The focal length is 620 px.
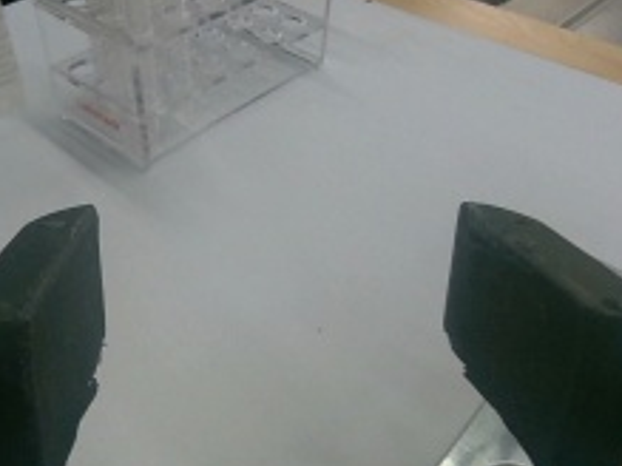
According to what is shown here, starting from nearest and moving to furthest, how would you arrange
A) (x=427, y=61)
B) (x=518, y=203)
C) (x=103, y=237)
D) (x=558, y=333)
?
(x=558, y=333)
(x=103, y=237)
(x=518, y=203)
(x=427, y=61)

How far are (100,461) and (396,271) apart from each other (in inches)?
5.94

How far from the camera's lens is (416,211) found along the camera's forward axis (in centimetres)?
31.7

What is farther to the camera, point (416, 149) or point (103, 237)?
point (416, 149)

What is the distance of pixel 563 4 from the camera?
2.19 meters

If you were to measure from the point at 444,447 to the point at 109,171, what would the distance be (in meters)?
0.21

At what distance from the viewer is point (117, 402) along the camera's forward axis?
0.733ft

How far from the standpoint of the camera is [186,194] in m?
0.31

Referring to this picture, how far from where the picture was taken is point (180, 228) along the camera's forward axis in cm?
29.4

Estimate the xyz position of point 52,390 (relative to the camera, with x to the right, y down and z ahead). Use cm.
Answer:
(-3.4, 2.1, 7.6)

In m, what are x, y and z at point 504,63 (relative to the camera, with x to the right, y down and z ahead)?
(0.126, -0.111, 0.432)

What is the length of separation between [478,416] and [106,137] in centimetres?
25.4

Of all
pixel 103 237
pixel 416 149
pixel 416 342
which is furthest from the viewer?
pixel 416 149

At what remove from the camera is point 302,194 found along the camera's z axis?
1.049 ft

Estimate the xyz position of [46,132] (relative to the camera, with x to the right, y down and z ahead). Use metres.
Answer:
(-0.152, -0.058, 0.342)

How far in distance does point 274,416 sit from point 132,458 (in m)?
0.05

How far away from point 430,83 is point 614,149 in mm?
112

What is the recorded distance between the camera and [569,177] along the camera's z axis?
0.35 m

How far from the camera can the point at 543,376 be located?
8.4 centimetres

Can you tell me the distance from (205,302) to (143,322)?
28 mm

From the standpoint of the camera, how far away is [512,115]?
38.8cm

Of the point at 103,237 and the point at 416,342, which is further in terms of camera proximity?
the point at 103,237

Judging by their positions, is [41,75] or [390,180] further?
[41,75]
